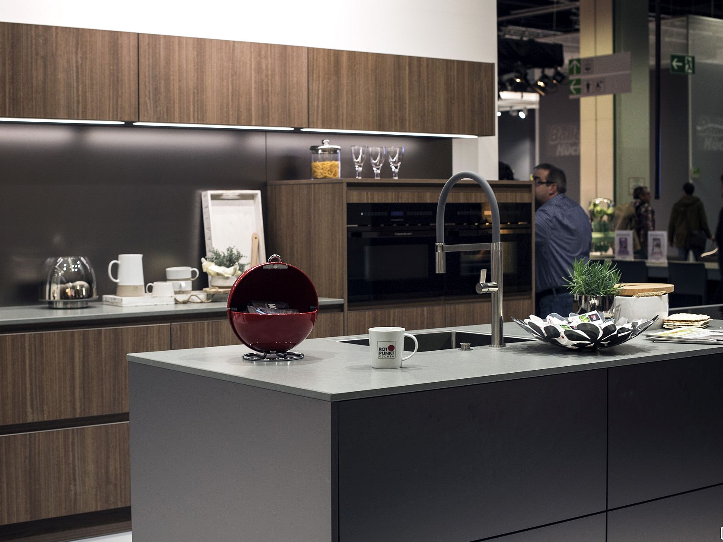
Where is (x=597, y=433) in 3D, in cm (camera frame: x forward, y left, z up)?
(263, -63, -43)

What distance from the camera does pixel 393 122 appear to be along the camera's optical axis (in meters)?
5.24

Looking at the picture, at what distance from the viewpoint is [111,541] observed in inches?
163

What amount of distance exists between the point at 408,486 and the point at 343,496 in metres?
0.19

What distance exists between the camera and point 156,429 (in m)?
2.73

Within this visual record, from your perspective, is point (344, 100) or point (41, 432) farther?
point (344, 100)

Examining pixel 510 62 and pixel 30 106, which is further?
pixel 510 62

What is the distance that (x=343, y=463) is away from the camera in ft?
7.01

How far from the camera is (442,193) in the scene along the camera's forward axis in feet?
9.67

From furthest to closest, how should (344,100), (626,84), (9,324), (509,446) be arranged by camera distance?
(626,84)
(344,100)
(9,324)
(509,446)

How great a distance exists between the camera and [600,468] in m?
2.64

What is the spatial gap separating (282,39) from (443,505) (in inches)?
133

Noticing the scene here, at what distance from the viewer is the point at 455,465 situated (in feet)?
7.66

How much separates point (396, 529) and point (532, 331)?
87 cm

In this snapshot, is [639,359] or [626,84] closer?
[639,359]

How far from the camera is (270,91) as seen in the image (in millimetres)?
4833

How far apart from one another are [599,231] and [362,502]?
22.6 feet

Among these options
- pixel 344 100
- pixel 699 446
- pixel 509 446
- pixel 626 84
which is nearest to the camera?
pixel 509 446

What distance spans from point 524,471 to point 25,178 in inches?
118

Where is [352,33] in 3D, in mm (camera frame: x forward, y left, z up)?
(5367, 50, 1301)

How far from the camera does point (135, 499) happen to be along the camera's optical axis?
2.83 metres

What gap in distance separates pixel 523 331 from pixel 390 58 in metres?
2.26

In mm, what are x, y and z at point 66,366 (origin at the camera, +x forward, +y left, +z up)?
(4053, 1223, -394)
